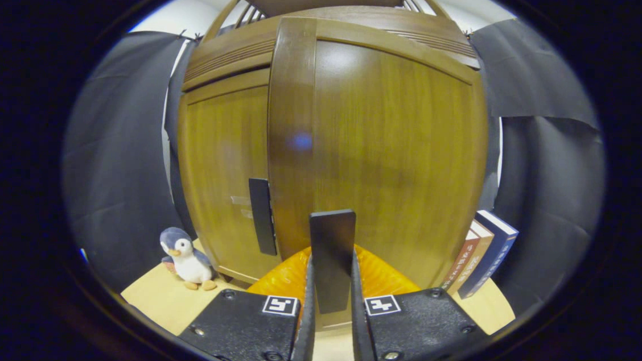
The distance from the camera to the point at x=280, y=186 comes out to fourteen centimetres.
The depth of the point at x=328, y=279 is twelve centimetres.
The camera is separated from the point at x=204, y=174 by twenty-nine centimetres.
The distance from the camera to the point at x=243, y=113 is twenty-four centimetres.
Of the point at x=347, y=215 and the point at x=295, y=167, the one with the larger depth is the point at x=295, y=167.
